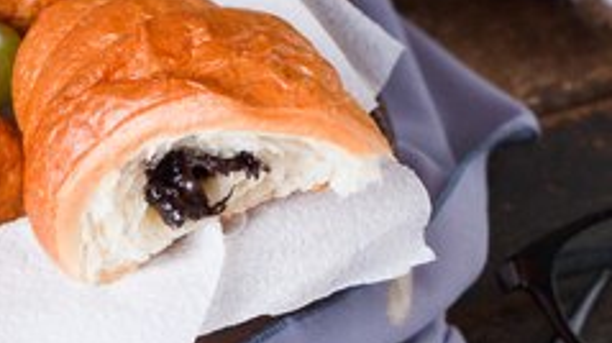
the chocolate filling overall length (cm): 2.9
